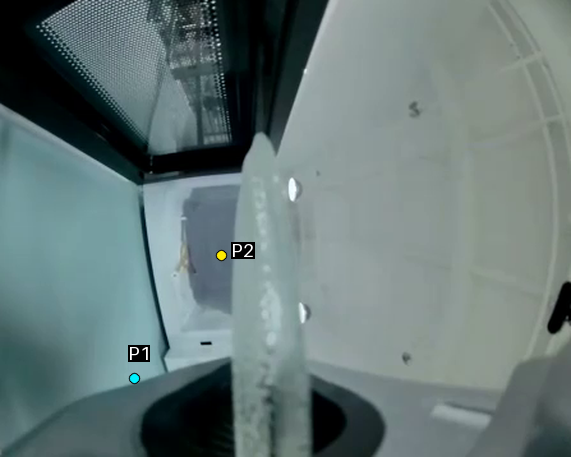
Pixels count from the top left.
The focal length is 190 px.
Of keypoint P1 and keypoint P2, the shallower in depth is keypoint P1.
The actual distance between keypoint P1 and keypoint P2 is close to 299 mm.
